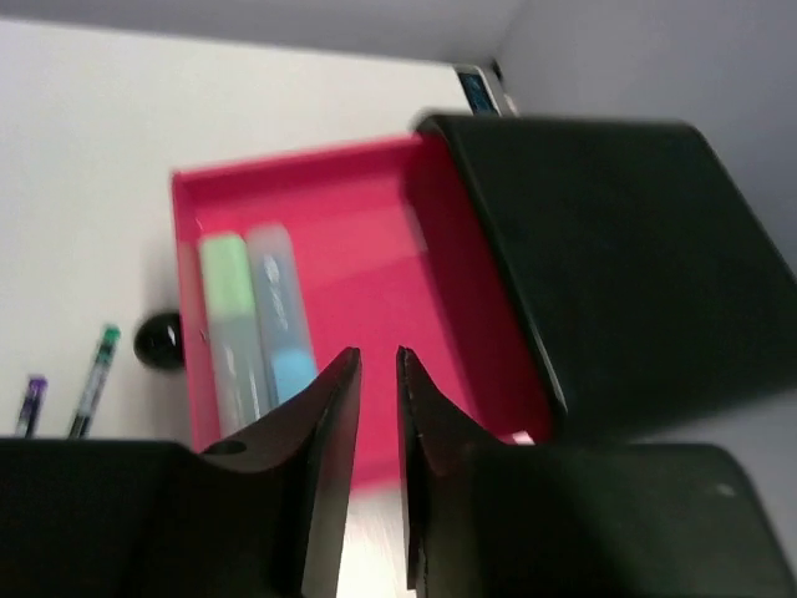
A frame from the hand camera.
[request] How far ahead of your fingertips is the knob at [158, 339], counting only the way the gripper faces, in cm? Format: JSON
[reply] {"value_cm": 4.4}
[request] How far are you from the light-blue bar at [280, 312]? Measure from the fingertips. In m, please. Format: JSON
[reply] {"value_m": 0.101}
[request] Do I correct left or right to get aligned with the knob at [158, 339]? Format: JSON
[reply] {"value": "left"}
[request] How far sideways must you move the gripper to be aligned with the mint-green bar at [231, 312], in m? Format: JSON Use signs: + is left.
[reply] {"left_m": 0.073}
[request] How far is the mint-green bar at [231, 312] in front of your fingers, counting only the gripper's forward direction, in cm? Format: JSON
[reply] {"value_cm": 6.1}
